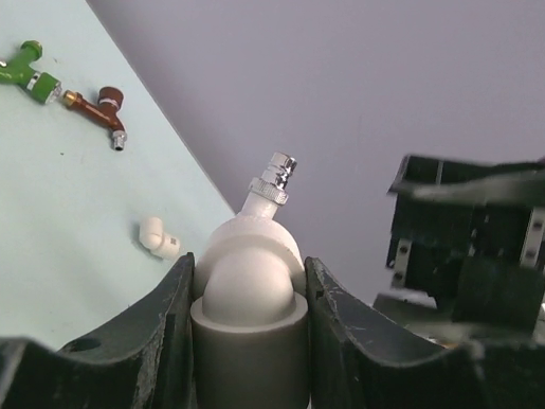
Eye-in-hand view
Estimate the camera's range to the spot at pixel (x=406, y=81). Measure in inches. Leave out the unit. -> 28.5
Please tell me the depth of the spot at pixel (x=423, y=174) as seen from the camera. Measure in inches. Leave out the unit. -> 11.4
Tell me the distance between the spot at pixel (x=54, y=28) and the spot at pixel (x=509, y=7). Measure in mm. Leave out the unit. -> 718
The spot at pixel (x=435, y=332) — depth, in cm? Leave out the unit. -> 27.0
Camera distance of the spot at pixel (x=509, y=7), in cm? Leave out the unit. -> 64.7
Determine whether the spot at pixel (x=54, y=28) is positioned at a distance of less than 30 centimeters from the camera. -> No.
